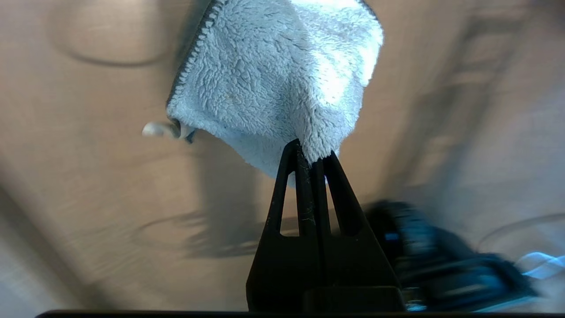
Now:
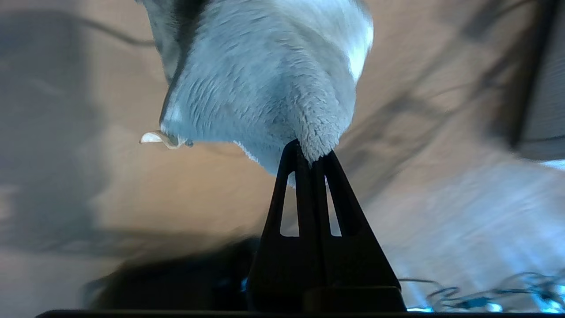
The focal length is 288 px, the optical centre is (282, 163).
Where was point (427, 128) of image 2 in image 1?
[503, 43]
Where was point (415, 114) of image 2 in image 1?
[487, 34]
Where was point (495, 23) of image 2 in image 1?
out of view
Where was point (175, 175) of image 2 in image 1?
hidden
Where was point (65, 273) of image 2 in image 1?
[240, 269]
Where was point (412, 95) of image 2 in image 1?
[480, 16]
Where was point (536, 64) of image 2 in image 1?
out of view
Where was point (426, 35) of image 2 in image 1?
out of view
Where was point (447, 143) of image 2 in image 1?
[530, 49]
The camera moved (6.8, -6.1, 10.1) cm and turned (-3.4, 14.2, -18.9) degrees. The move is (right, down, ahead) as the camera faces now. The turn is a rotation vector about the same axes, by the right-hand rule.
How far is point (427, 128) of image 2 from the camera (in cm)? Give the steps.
In image 1: (503, 43)
Lens distortion: small
Without the rotation = (503, 43) rotated by (3.4, -14.2, 18.9) degrees = (434, 100)
Parallax in y = 100 - 128 = -28 px
Pixels from centre = 100 - 163 = -63 px
Depth = (focal length · move down - pixels from centre · move ahead) / parallax = (288 · (-6.1) - (-63) · 10.1) / (-28) = (-1756.8 - (-636.3)) / (-28) = -1120.5 / (-28) = 40.0 cm
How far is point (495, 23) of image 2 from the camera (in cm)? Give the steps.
In image 1: out of view, so can't triangulate
Depth ≈ 29.6 cm
